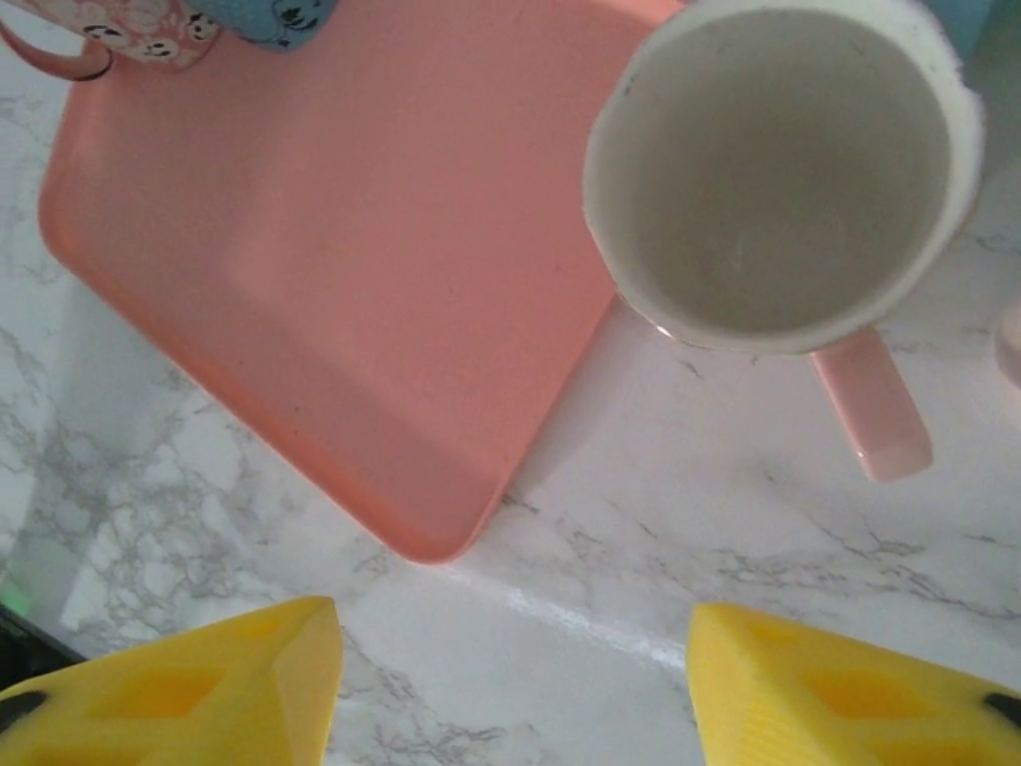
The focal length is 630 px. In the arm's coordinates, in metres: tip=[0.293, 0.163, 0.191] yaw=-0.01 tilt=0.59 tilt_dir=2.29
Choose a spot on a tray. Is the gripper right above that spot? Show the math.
Tray: at (339, 224)
Where the gripper would land: (695, 477)
Gap right in the picture: about -0.177 m
Gap up in the picture: about 0.121 m
Picture right, in the arm's axes = (cos(yaw), sin(yaw)) = (cos(-0.01), sin(-0.01)) = (1.000, -0.010)
Picture up, in the arm's axes = (-sin(yaw), cos(yaw)) = (0.010, 1.000)
Move = gap right * picture right + gap up * picture up = -0.177 * (1.000, -0.010) + 0.121 * (0.010, 1.000) = (-0.176, 0.123) m
Goal = tip + move = (0.293, 0.163) + (-0.176, 0.123) = (0.117, 0.286) m
Distance to move = sqrt((-0.176)^2 + 0.123^2) = 0.215 m
Lined up (within 0.02 m)? 0.215 >= 0.02, so no
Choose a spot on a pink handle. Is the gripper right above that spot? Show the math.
Pink handle: at (878, 410)
Where the gripper would land: (695, 477)
Gap right in the picture: about 0.056 m
Gap up in the picture: about 0.032 m
Picture right, in the arm's axes = (cos(yaw), sin(yaw)) = (cos(-0.01), sin(-0.01)) = (1.000, -0.010)
Picture up, in the arm's axes = (-sin(yaw), cos(yaw)) = (0.010, 1.000)
Move = gap right * picture right + gap up * picture up = 0.056 * (1.000, -0.010) + 0.032 * (0.010, 1.000) = (0.056, 0.031) m
Goal = tip + move = (0.293, 0.163) + (0.056, 0.031) = (0.349, 0.194) m
Distance to move = sqrt(0.056^2 + 0.031^2) = 0.064 m
Lined up (within 0.02 m)? 0.064 >= 0.02, so no
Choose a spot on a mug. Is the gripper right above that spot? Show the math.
Mug: at (785, 152)
Where the gripper would land: (695, 477)
Gap right in the picture: about 0.035 m
Gap up in the picture: about 0.116 m
Picture right, in the arm's axes = (cos(yaw), sin(yaw)) = (cos(-0.01), sin(-0.01)) = (1.000, -0.010)
Picture up, in the arm's axes = (-sin(yaw), cos(yaw)) = (0.010, 1.000)
Move = gap right * picture right + gap up * picture up = 0.035 * (1.000, -0.010) + 0.116 * (0.010, 1.000) = (0.036, 0.116) m
Goal = tip + move = (0.293, 0.163) + (0.036, 0.116) = (0.329, 0.279) m
Distance to move = sqrt(0.036^2 + 0.116^2) = 0.121 m
Lined up (within 0.02 m)? 0.121 >= 0.02, so no
